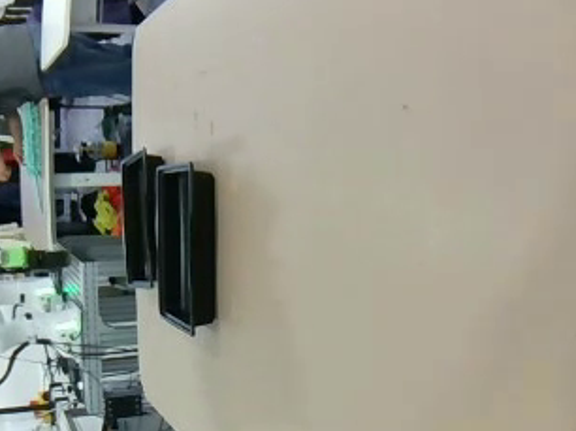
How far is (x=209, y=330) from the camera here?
0.759 m

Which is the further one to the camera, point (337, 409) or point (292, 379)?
point (292, 379)

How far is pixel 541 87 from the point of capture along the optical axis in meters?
0.322

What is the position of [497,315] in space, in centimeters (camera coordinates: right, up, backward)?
(11.3, -5.1, -35.1)

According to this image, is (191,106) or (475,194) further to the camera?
(191,106)

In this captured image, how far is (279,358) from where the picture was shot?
1.958 ft

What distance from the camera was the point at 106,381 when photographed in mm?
2596

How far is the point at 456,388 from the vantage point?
1.251ft

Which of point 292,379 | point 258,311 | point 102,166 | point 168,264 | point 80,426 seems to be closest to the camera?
point 292,379

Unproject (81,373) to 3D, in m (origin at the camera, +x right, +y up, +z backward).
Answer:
(-0.813, -0.611, -2.547)

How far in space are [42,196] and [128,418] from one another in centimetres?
114.2

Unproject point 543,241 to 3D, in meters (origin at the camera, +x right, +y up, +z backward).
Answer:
(0.127, -0.010, -0.324)

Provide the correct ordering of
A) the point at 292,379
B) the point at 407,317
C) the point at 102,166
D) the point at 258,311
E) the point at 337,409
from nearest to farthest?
the point at 407,317, the point at 337,409, the point at 292,379, the point at 258,311, the point at 102,166

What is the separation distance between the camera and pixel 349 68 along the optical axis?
48.5 centimetres

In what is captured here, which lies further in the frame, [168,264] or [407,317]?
[168,264]

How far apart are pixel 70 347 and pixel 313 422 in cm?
217.1

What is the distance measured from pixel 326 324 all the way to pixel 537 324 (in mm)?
222

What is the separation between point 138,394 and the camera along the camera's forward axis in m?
2.648

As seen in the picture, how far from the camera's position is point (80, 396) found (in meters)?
2.635

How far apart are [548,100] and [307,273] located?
27.5 centimetres

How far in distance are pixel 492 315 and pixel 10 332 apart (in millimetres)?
2547

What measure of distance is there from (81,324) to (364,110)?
2.153 metres

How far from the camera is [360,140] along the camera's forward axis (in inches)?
18.71
